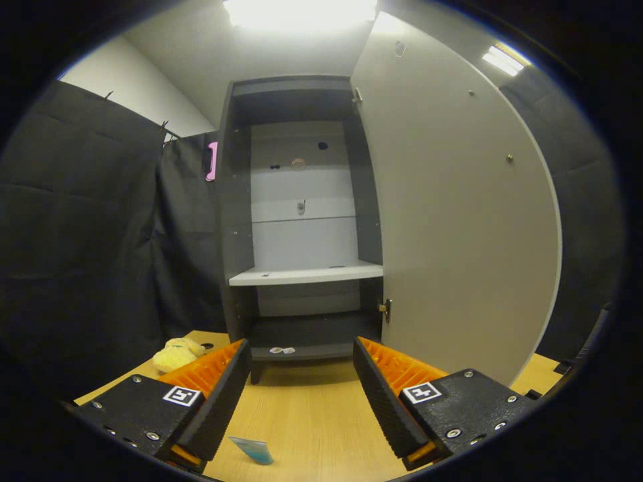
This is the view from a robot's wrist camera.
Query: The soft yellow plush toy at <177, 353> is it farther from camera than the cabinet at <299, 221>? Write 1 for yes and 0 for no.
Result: 0
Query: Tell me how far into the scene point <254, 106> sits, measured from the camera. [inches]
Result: 19.5 in from the camera.
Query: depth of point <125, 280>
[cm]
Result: Looks like 57.2 cm.
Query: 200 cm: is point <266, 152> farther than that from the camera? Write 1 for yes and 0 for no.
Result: 0
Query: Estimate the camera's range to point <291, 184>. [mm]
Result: Roughly 688 mm.
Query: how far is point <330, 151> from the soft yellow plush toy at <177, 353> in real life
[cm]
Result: About 86.3 cm, straight-line.
